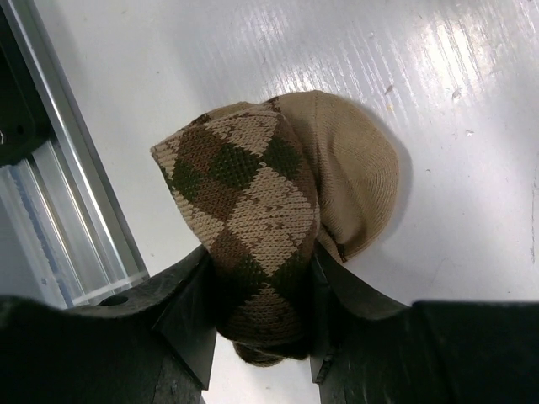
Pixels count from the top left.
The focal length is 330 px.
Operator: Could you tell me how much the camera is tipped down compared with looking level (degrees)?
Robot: 64 deg
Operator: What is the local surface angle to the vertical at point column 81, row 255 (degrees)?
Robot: 90 deg
